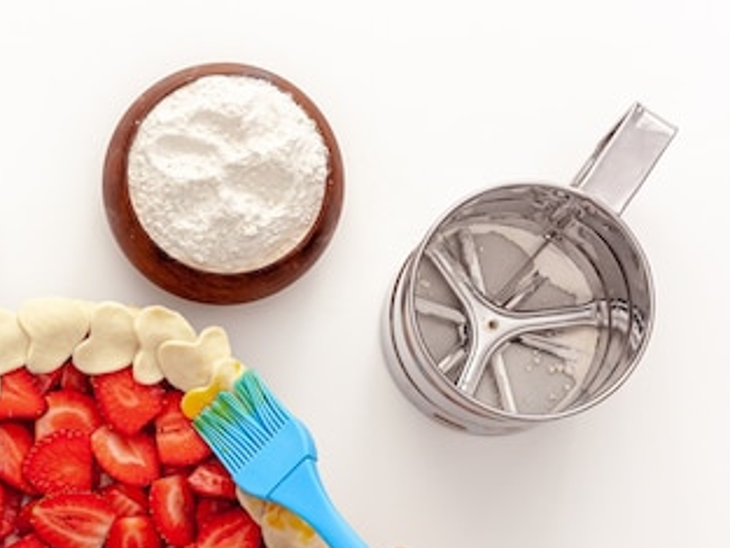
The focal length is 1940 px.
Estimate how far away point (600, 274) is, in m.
0.803
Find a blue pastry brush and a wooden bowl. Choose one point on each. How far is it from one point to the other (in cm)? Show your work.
Blue pastry brush: at (302, 493), depth: about 77.5 cm
Wooden bowl: at (199, 276), depth: about 79.2 cm
Offset across the image: about 9.7 cm
Depth offset = 79.2 - 77.5 = 1.7 cm
Total distance = sqrt(offset across the image^2 + depth offset^2) = sqrt(9.7^2 + 1.7^2) = 9.8 cm
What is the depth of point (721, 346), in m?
0.844
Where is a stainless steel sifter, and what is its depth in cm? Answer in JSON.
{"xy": [528, 294], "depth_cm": 80.7}
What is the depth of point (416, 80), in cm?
83.4
